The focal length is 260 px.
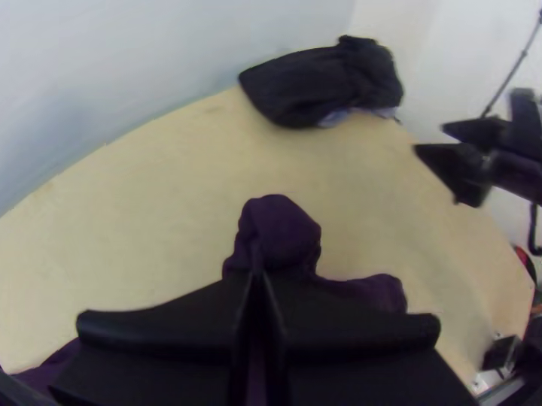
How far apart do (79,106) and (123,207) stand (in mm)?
254

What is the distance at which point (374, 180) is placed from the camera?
0.381m

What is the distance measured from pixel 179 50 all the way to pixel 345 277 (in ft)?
1.635

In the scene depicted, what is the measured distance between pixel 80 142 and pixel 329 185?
47.5 cm

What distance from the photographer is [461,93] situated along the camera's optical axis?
1.198 metres

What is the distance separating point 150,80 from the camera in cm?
43.8

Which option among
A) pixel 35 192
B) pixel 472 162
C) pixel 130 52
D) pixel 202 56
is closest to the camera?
pixel 472 162

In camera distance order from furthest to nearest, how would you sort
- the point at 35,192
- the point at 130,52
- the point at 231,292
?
the point at 130,52, the point at 35,192, the point at 231,292

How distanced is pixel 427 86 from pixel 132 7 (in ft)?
5.570

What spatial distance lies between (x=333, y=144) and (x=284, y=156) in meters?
0.093

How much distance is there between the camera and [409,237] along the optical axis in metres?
0.335

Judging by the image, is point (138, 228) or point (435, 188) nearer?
point (138, 228)

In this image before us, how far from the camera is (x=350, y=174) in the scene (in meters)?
0.380

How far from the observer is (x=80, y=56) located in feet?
0.962

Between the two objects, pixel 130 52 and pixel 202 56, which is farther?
pixel 202 56

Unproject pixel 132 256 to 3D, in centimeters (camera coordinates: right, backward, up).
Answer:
(-16.0, -26.5, -6.2)

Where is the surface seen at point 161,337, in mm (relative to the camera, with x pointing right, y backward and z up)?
(-18, -37, -23)

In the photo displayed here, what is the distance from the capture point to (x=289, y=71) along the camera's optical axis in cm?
39.4

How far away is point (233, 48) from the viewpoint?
52.2 centimetres

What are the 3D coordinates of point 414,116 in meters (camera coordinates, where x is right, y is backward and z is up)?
(1.025, -1.574, 0.618)

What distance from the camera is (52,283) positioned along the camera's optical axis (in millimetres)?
223

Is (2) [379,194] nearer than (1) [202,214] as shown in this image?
No

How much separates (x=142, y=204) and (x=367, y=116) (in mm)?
431
